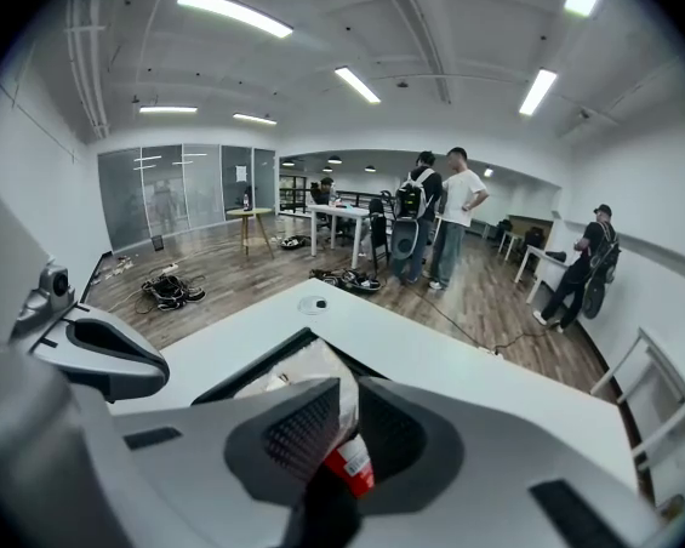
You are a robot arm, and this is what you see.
- how far is point [302, 347] from point [376, 266] in real life
[A] 1.1 m [B] 2.2 m [C] 0.6 m
- B
- I'd like to know which is nearer the camera: point [215, 336] or point [439, 291].
[A] point [439, 291] [B] point [215, 336]
- B
- Estimate how far point [485, 365] lies from point [222, 135] in the physical scene.
[A] 6.4 m [B] 1.4 m [C] 3.0 m
- A
- Tell me how far into the scene point [222, 135] sits, measured from the camera.
[A] 2.0 m [B] 3.8 m
- B
- Say whether point [302, 347] sits closer to the lens than point [395, 261] does.
[A] No [B] Yes
- B
- Between point [485, 365] and point [376, 266], which is nearer the lens?
[A] point [485, 365] [B] point [376, 266]
- A
